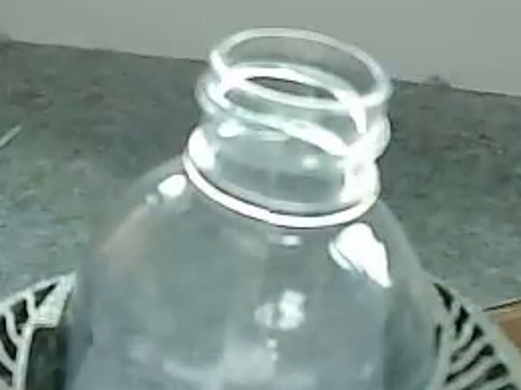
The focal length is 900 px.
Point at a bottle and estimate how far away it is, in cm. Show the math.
Position in the image: (256, 314)
Opposite edges: (72, 309), (433, 336)
Size in pixels = sqrt((433 - 72)**2 + (336 - 309)**2) = 362 px
Physical size ~ 4.6 cm
Depth = focal length * physical size / size in pixels = 900 * 4.6 / 362 = 11.4 cm
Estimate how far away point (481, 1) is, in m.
0.438
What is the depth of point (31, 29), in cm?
51.7
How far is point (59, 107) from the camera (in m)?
0.451
